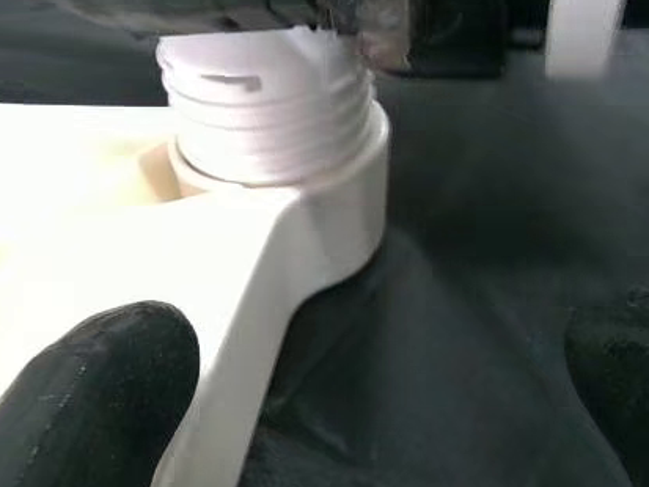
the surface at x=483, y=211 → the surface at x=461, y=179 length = 1.9 cm.
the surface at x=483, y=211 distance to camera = 22.9 cm.
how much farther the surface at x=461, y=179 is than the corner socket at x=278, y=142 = 7.9 cm.
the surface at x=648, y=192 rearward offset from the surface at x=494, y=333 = 4.7 cm.
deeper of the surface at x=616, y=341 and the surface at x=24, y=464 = The surface at x=616, y=341.
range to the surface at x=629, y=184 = 23.7 cm.
